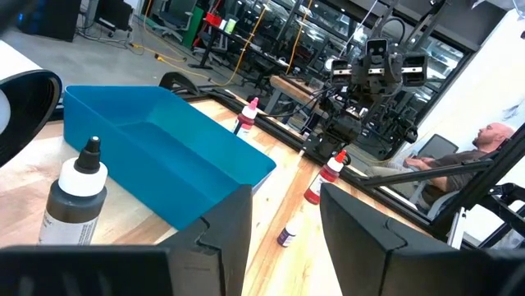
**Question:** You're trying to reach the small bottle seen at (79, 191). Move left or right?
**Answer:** left

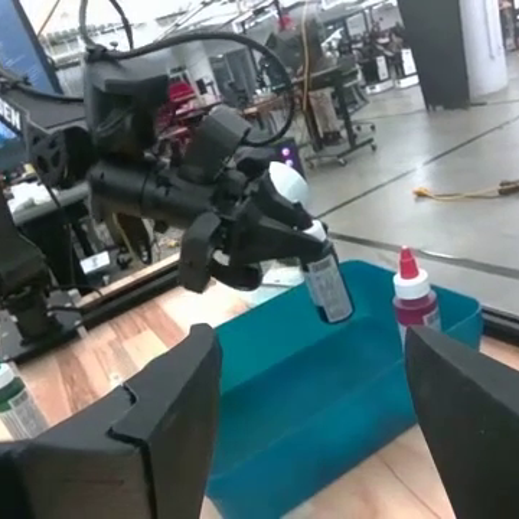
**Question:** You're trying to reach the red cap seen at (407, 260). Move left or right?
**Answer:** right

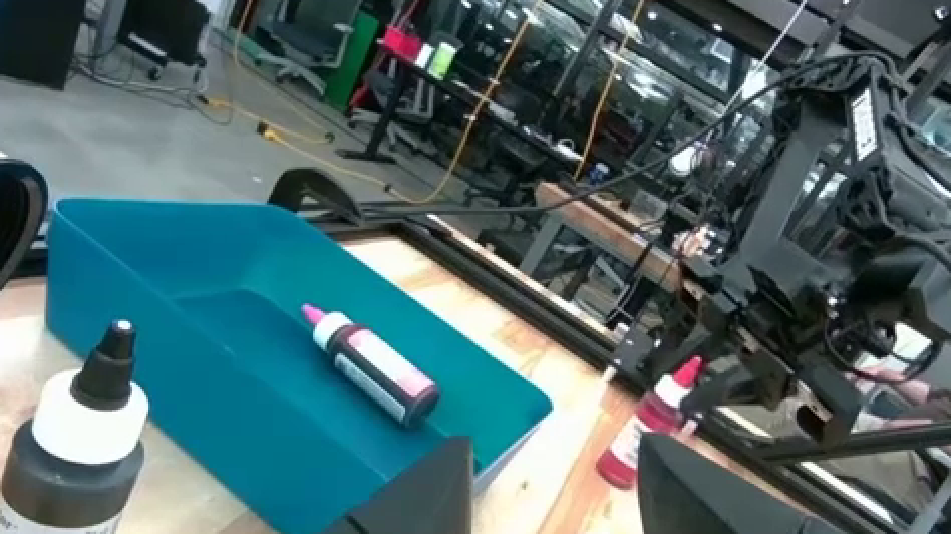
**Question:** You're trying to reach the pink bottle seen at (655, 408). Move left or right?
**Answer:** right

